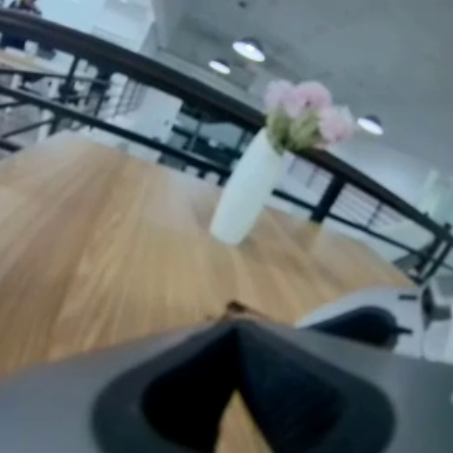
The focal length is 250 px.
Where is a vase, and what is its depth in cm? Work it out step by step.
Location: (257, 174)
Edge pixels: (230, 178), (266, 198)
Size in the image = sqrt((266 - 230)^2 + (198 - 178)^2) = 41 px
Physical size: about 6.8 cm
Depth = focal length * physical size / size in the image = 250 * 6.8 / 41 = 41.5 cm
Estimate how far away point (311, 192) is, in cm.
670.2
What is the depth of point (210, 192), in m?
0.646
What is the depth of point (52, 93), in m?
1.728
